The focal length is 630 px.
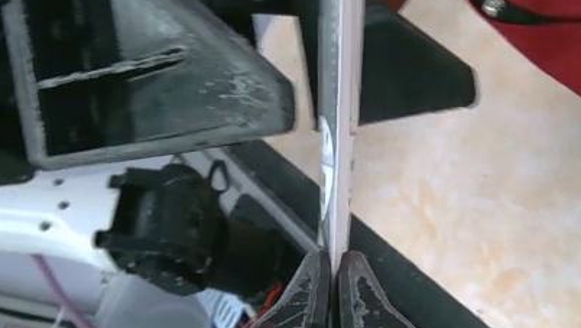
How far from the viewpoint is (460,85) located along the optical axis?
0.206 meters

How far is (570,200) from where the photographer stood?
350 mm

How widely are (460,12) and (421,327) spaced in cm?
24.6

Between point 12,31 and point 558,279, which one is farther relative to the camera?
point 558,279

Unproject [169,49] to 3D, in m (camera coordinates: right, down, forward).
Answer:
(-0.030, -0.029, 0.163)

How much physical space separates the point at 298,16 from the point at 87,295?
0.691 m

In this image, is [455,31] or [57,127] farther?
[455,31]

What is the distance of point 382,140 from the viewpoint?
507 millimetres

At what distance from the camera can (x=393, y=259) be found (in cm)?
45.2

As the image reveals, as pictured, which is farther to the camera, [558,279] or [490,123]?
[490,123]

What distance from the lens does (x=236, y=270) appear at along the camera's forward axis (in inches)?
20.39

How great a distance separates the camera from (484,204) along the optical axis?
40.0 cm

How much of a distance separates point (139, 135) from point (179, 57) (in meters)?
0.027

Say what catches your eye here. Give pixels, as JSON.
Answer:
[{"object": "pouch", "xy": [341, 45]}]

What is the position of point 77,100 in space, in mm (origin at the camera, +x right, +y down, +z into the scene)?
(-60, -18, 186)

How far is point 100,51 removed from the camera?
18.4cm

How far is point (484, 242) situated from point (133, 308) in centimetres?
49.0

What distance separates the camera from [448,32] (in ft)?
1.602
